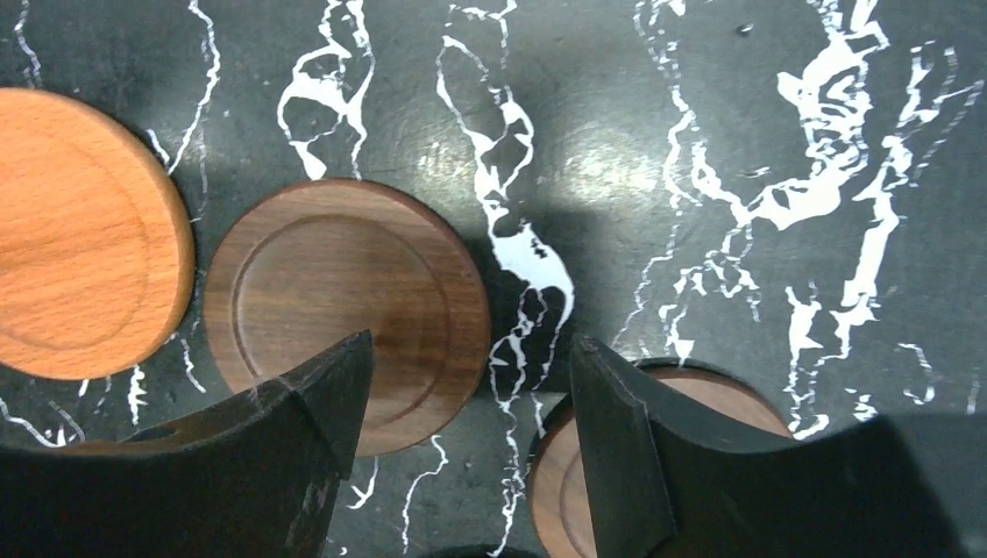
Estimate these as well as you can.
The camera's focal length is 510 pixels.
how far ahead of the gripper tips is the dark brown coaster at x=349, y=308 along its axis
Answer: 1.2 cm
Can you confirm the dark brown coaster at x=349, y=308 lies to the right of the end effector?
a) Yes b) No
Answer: b)
